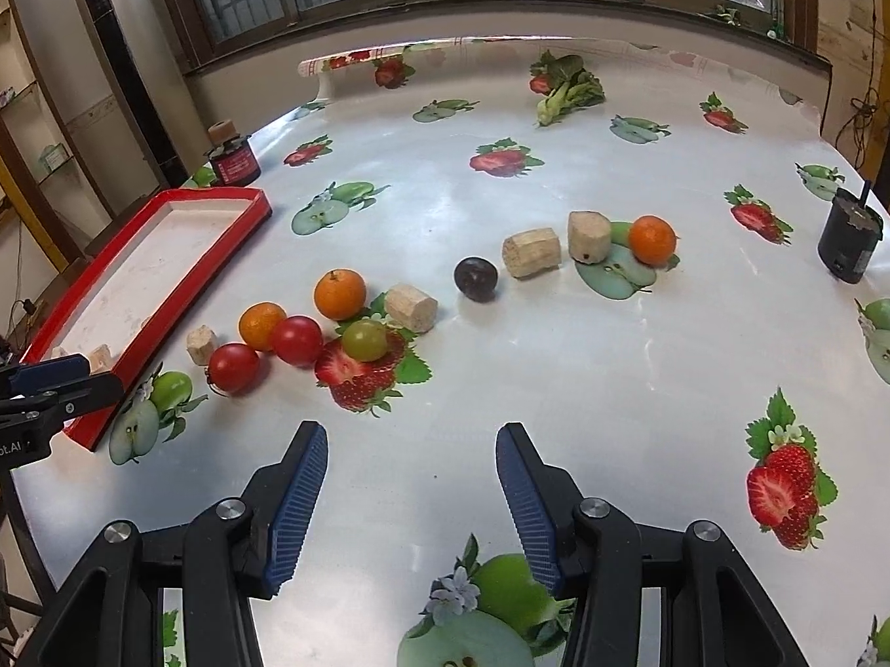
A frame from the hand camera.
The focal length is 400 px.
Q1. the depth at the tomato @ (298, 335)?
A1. About 23.7 cm.

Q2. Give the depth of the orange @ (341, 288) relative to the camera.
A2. About 25.6 cm.

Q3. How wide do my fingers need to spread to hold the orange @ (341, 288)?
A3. About 3.4 cm.

